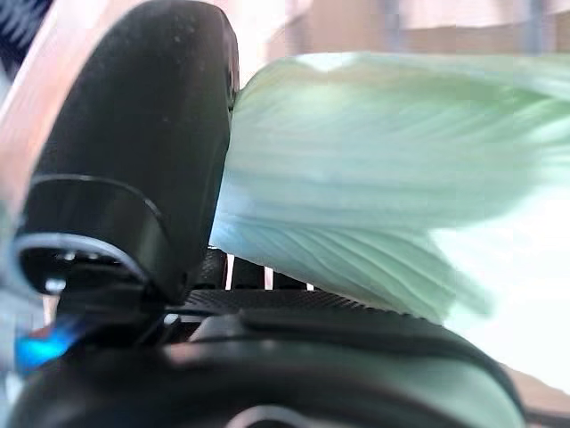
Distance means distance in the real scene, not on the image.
Q: distance between the point at (95, 329) and the point at (121, 325)? Reply in plain English.
=> I get 0.005 m.
Work out how far the point at (82, 303) is from the camera's viewpoint. Reply in plain English.
=> The point at (82, 303) sits about 0.051 m away.
depth from camera for the point at (121, 325)
Reply in plain English.
=> It's about 0.050 m away.
How much distance separates the camera from the point at (95, 329)? Reply in plain English.
=> That's 0.050 m.
